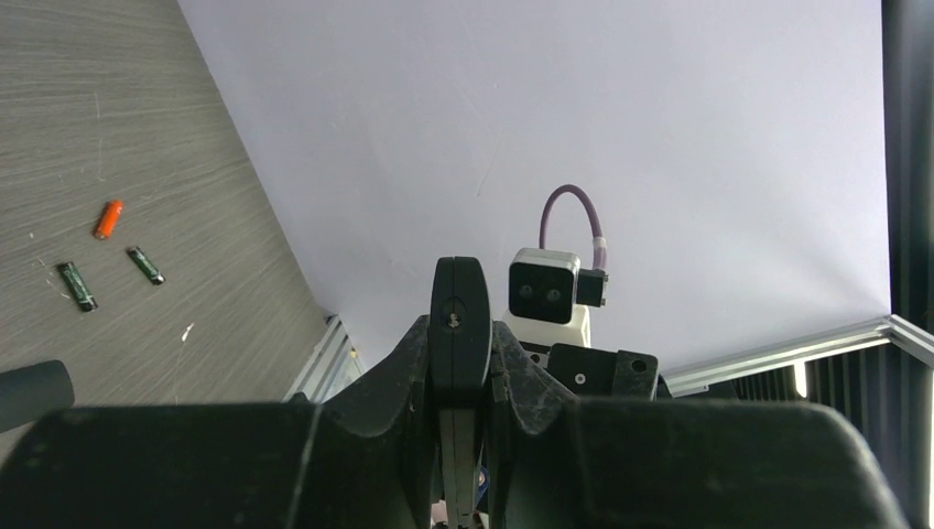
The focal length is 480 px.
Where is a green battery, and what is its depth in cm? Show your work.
Location: (83, 294)
Edge pixels: (64, 263), (91, 310)
Span in the image = √((91 - 64)² + (310 - 263)²) = 54 px
Actual span ≈ 4.2 cm
Distance from the camera = focal length × actual span / span in the image = 480 × 4.2 / 54 = 37.3 cm
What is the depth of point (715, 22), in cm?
66.5
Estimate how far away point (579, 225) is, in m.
0.782
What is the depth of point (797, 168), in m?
0.736
